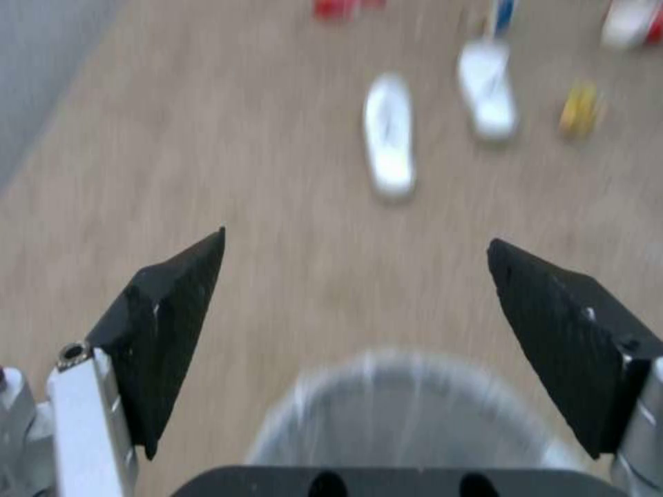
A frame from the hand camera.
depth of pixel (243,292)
515 mm
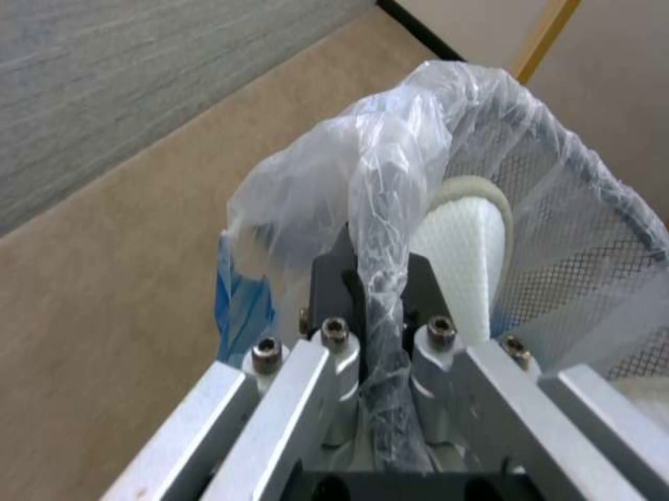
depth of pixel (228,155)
670 mm
